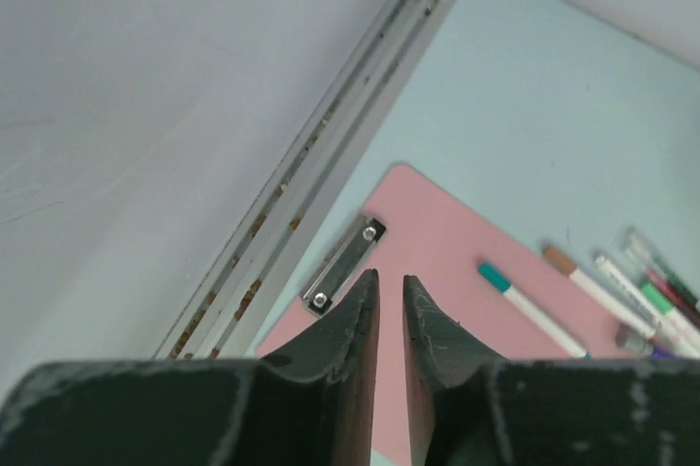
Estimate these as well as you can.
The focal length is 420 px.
Imagine someone sliding the metal clip at (348, 254) over to the pen at (488, 272). Right or left, in the image?
right

For avoiding the pink clipboard at (439, 238), which lateral direction is correct for the gripper?
left

